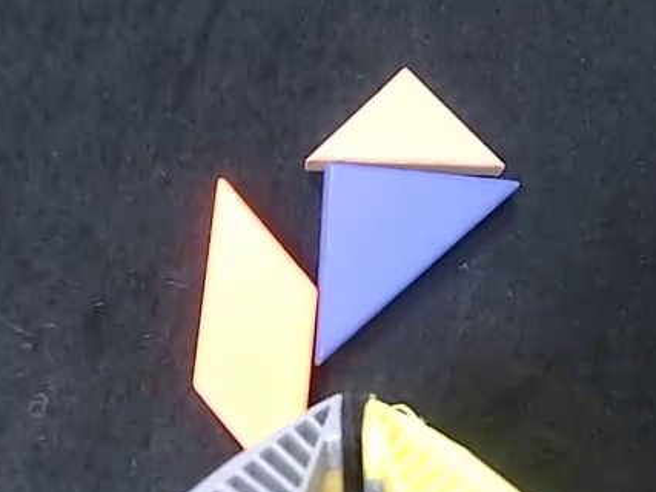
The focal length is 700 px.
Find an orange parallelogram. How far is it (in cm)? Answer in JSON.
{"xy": [251, 319], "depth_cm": 15.9}
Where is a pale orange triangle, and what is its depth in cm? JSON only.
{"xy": [407, 131], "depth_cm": 16.9}
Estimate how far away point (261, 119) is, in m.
0.171
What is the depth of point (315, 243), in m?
0.169
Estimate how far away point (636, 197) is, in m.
0.183
